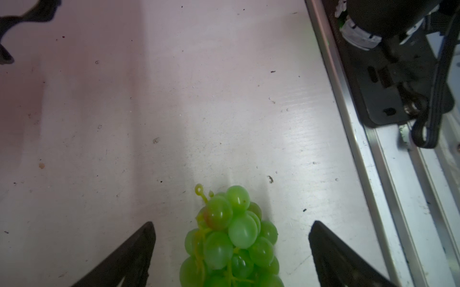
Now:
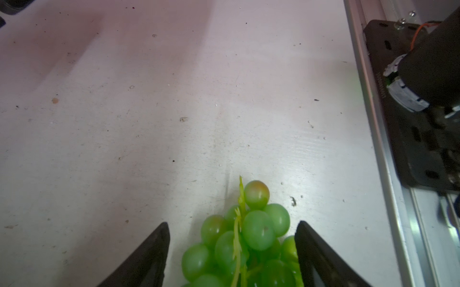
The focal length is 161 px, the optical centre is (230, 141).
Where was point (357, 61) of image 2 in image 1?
[308, 6]
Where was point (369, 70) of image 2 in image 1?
[321, 13]
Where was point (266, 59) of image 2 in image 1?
[214, 44]
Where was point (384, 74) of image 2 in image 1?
[335, 15]
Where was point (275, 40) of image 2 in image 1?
[217, 15]
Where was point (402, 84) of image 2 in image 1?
[353, 24]
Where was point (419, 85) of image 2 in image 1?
[368, 22]
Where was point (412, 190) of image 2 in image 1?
[375, 130]
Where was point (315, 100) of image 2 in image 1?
[272, 71]
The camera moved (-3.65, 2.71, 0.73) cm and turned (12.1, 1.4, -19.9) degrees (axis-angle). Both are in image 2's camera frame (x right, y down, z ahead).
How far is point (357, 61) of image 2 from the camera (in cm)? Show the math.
In image 1: (308, 6)
Lens distortion: small, but non-square pixels can throw off triangulation
Depth by eye: about 19.3 cm
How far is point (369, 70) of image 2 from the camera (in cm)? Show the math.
In image 1: (321, 13)
Lens distortion: small, but non-square pixels can throw off triangulation
Depth by eye: about 18.7 cm
